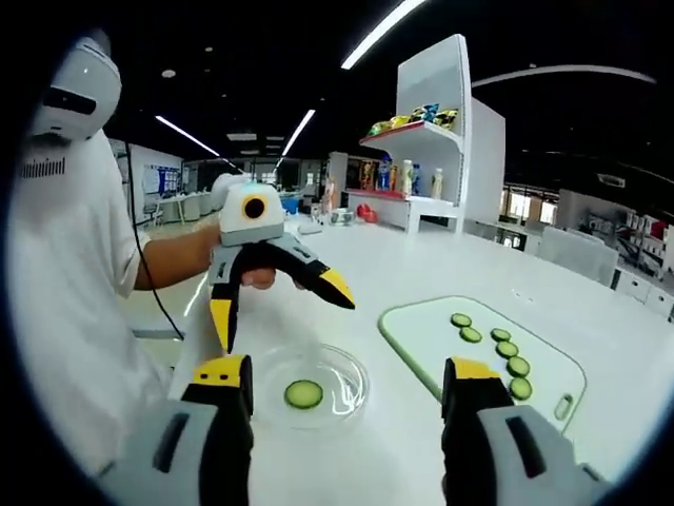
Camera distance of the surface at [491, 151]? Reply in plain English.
8.2 ft or so.
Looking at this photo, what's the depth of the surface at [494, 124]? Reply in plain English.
Close to 8.0 ft.
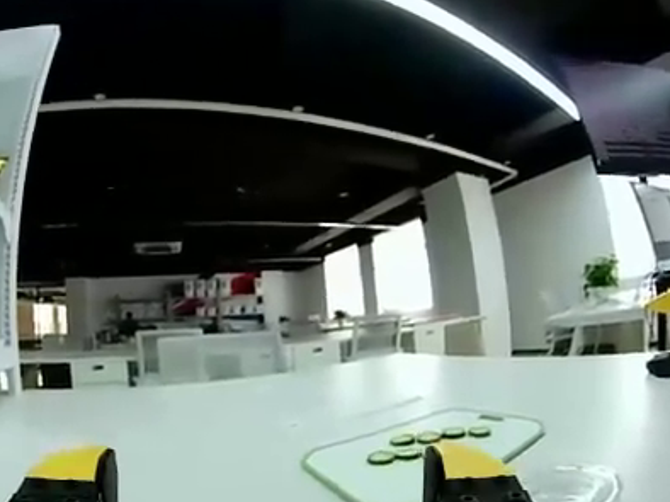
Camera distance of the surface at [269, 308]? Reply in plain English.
18.5 ft or so.
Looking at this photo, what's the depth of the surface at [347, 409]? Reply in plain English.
Close to 2.1 ft.
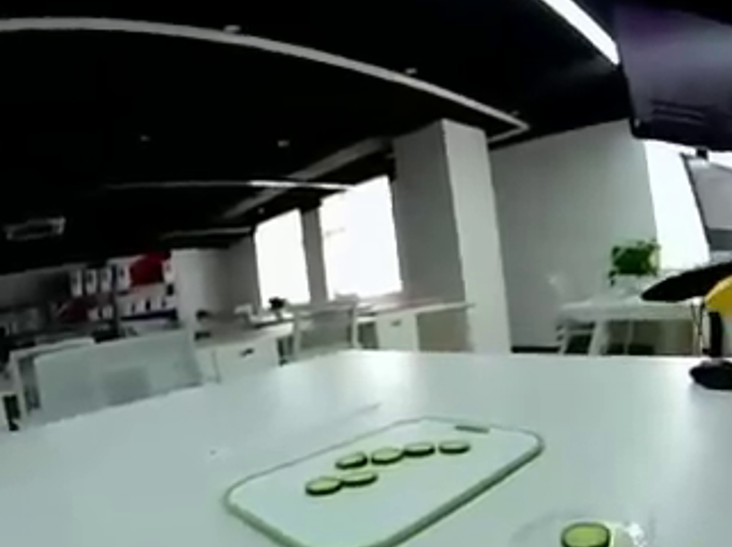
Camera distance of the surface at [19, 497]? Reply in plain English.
1.4 ft or so.
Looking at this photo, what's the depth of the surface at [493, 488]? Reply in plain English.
Close to 1.2 ft.
